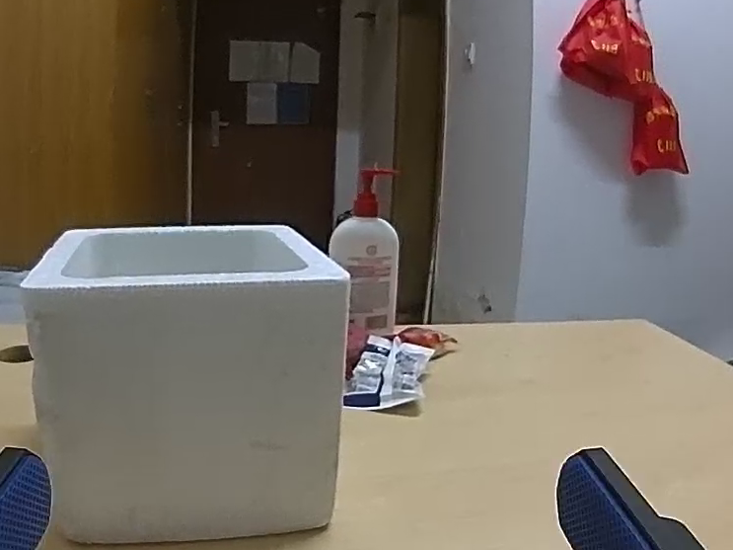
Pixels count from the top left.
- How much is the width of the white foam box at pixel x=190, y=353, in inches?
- About 6.6 in
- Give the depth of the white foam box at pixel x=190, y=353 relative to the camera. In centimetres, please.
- About 30.8 cm
